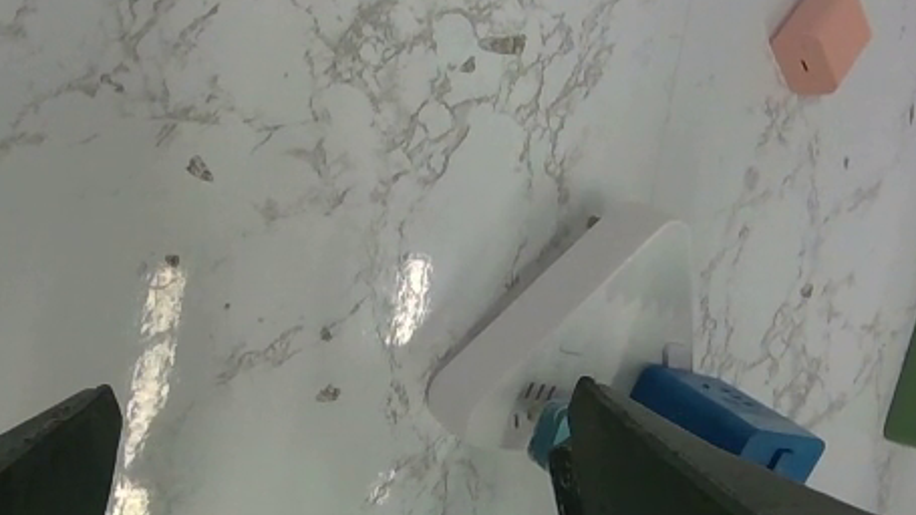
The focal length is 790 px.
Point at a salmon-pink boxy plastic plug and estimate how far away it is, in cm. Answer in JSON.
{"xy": [824, 37], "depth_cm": 41.1}
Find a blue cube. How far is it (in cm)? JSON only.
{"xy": [711, 409], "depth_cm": 32.7}
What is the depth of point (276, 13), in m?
0.285
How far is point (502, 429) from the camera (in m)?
0.332
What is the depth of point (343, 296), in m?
0.318
